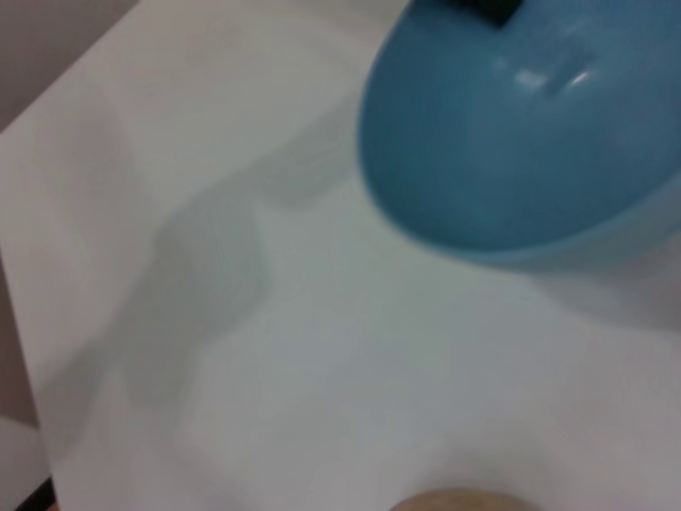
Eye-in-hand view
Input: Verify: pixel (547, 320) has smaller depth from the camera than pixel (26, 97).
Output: Yes.
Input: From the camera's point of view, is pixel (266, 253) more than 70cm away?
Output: No.
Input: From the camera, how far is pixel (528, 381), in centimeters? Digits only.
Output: 27.5
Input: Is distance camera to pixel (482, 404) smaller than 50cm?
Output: Yes.
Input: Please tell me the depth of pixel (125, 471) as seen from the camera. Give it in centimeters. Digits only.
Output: 36.6
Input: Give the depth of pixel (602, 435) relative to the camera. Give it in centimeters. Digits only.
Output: 24.9
